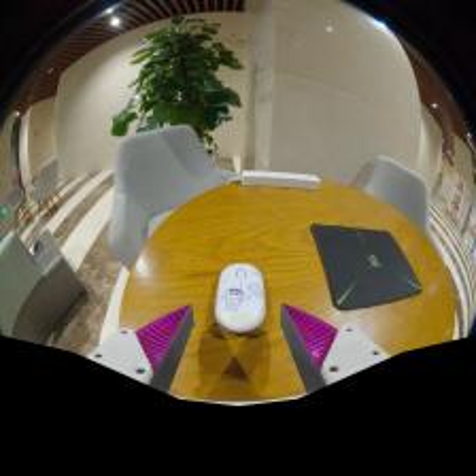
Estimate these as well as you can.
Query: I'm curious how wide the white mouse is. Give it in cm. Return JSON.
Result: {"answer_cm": 5.6}
